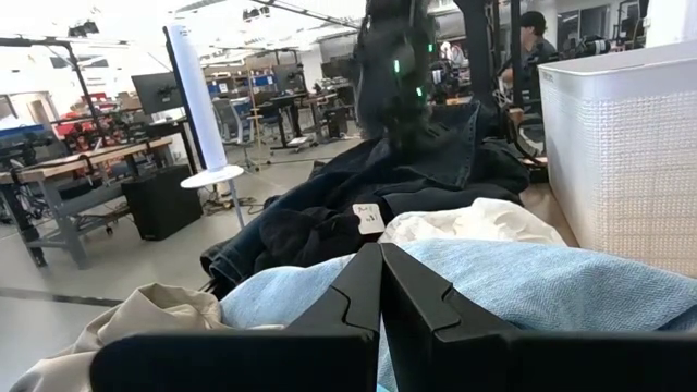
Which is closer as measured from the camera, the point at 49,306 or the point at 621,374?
the point at 621,374

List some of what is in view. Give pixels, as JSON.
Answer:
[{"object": "pale blue-grey garment", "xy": [523, 284]}]

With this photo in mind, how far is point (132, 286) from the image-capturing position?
2466mm

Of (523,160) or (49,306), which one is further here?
(49,306)

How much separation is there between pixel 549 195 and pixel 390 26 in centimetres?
37.6

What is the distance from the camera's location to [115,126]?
11.520 feet

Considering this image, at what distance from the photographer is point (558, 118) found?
44.8cm

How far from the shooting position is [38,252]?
10.273ft

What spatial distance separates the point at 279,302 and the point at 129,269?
304.0 cm

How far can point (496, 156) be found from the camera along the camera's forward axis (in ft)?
1.827

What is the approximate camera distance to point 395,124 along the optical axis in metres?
0.472

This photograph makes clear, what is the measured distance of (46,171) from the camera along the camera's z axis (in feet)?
8.818

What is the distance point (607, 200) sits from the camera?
0.348 m

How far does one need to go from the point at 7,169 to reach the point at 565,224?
3.847 m

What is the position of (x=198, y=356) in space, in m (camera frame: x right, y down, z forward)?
(-0.015, 0.015, 0.034)

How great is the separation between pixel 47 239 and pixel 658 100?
402.3 cm

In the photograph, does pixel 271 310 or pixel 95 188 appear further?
pixel 95 188

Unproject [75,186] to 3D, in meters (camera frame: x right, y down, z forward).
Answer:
(-2.454, -0.108, 3.108)
